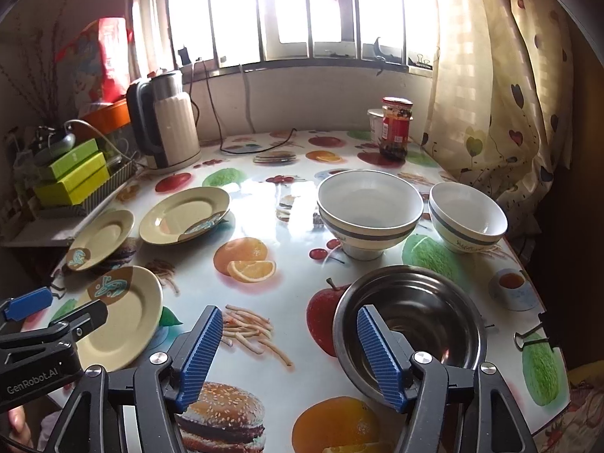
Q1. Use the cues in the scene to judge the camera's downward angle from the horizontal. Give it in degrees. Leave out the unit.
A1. 38

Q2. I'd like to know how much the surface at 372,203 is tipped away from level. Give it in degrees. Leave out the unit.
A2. 47

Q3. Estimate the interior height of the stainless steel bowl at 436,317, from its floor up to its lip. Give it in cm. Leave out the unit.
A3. 3.6

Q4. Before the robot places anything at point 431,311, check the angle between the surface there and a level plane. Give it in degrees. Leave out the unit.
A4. 48

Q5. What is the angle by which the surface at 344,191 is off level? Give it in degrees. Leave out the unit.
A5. 41

